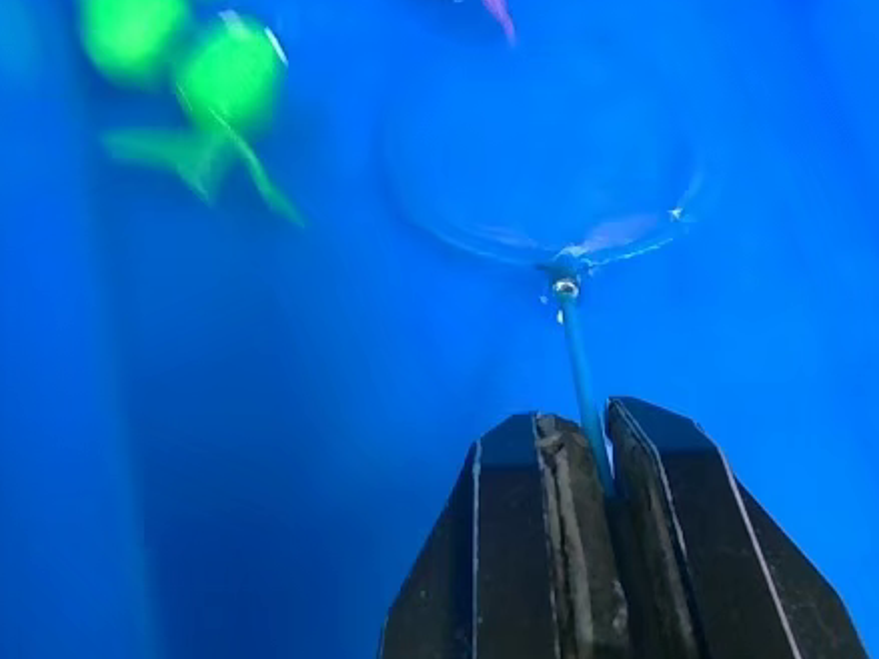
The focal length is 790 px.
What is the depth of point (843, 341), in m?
0.175
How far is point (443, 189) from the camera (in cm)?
16.1
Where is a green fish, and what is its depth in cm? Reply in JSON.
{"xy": [229, 77], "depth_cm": 14.8}
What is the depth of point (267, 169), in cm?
15.6
